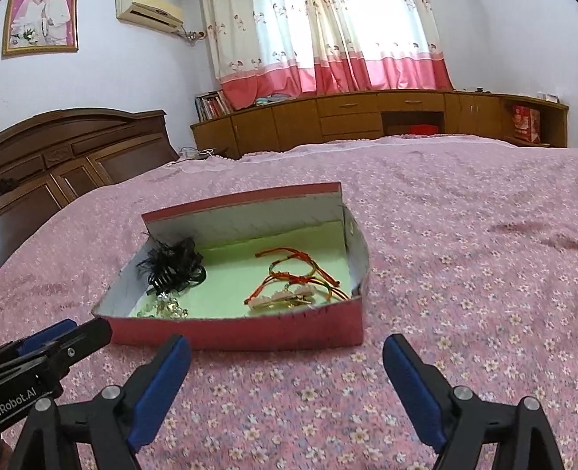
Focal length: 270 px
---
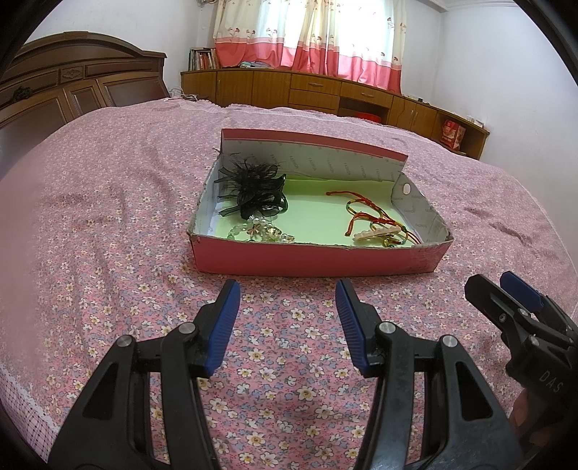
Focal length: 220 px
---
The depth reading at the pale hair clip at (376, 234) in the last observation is 25 cm.
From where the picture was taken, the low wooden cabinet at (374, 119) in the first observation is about 211 cm away.
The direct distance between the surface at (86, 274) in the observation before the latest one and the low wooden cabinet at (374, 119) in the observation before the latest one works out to 229 cm.
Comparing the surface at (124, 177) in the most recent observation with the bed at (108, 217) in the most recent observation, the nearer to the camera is the bed at (108, 217) in the most recent observation.
